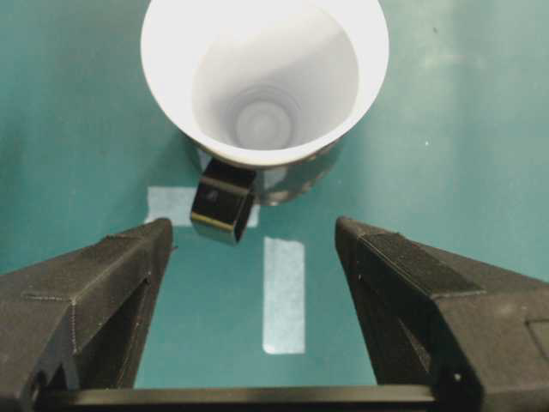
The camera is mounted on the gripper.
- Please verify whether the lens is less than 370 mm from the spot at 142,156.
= Yes
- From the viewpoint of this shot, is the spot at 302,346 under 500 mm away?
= Yes
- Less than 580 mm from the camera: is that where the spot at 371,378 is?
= Yes
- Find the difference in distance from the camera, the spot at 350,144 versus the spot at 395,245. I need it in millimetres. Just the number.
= 144
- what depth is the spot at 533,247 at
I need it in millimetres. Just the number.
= 248
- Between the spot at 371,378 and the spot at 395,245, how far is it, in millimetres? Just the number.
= 138
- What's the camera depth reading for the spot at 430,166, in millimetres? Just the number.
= 257
